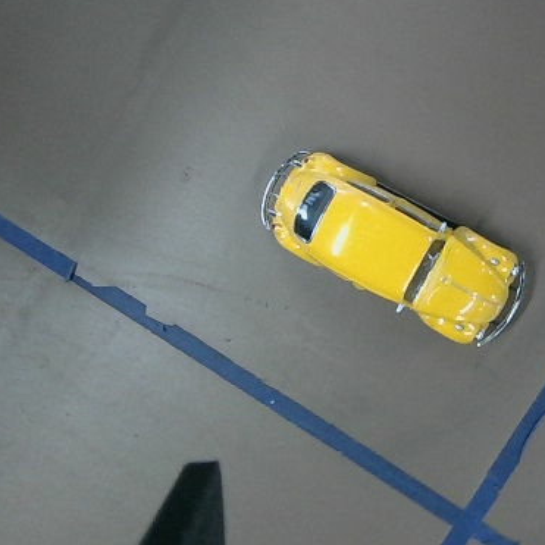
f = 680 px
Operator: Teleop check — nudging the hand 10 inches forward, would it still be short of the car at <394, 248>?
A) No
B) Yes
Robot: A)
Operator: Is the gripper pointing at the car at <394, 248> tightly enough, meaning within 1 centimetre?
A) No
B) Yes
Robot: A)
